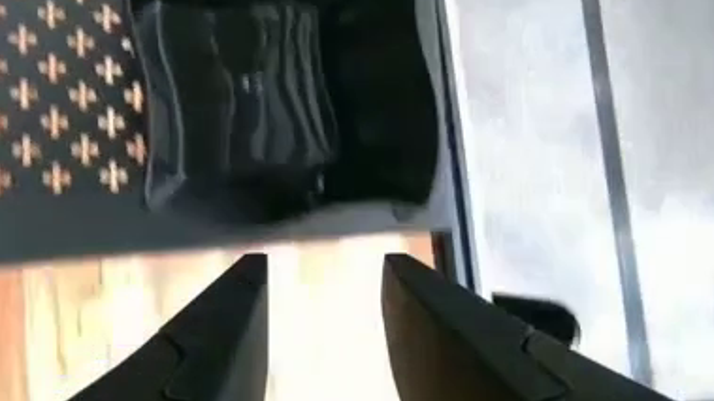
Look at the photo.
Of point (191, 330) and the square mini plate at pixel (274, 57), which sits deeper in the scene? Looks like the square mini plate at pixel (274, 57).
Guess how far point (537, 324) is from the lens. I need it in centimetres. Approximately 41 centimetres.
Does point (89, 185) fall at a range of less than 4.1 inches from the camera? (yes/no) no
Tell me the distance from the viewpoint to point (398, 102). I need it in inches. Estimated at 8 inches.
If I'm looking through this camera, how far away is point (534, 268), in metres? Roughly 1.60 metres from the viewpoint.
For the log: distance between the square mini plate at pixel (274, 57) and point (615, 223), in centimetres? That's roughly 174 centimetres.
